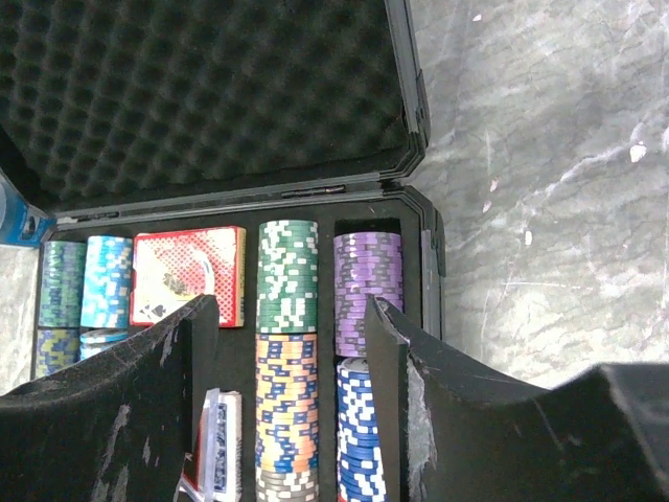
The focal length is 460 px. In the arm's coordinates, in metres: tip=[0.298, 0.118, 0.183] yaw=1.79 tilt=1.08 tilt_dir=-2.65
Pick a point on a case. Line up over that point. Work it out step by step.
Case: pixel (165, 115)
Going straight down, the gripper lands at: (416, 312)
Gap right in the image ≈ -0.144 m
Gap up in the image ≈ 0.130 m
Image right, in the arm's axes = (cos(yaw), sin(yaw)) = (cos(1.79), sin(1.79)) = (-0.217, 0.976)
Image up, in the arm's axes = (-sin(yaw), cos(yaw)) = (-0.976, -0.217)
Move = gap right * image right + gap up * image up = -0.144 * (-0.217, 0.976) + 0.130 * (-0.976, -0.217) = (-0.096, -0.169) m
New position = tip + move = (0.298, 0.118) + (-0.096, -0.169) = (0.202, -0.051) m
Length of the move = sqrt((-0.096)^2 + (-0.169)^2) = 0.194 m
Lined up already (within 0.02 m)? 0.194 >= 0.02, so no
